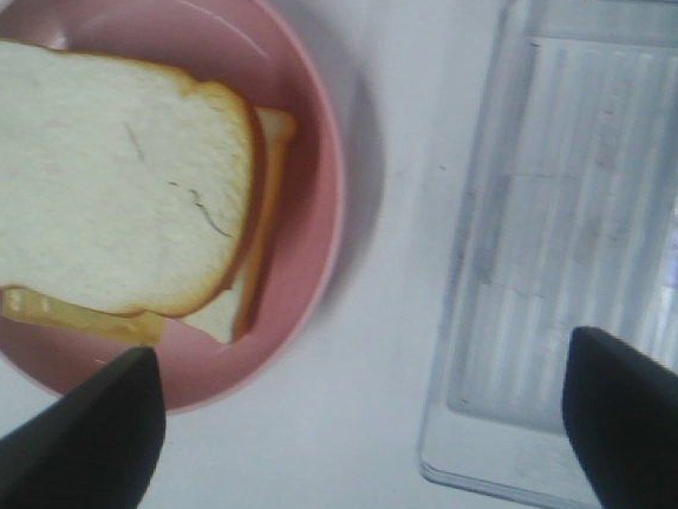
Behind pixel (50, 243), at a greater camera distance, sits pixel (405, 476), by 1.6 in.
The segment joining pixel (506, 190) and pixel (405, 476) has a length of 5.6 in.
Pixel (506, 190) is at a depth of 10.0 in.
